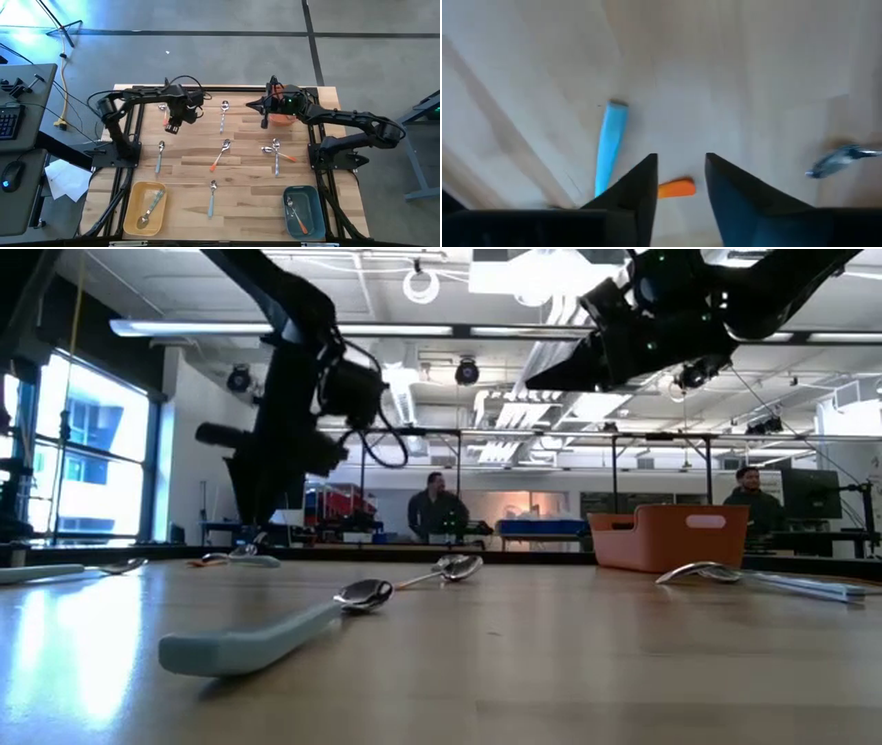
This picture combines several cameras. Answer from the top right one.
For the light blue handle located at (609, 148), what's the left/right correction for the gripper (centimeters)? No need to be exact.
5 centimeters to the left
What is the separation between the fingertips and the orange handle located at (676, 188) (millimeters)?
about 75 millimeters
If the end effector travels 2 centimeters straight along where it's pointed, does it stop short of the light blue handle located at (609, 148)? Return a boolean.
true
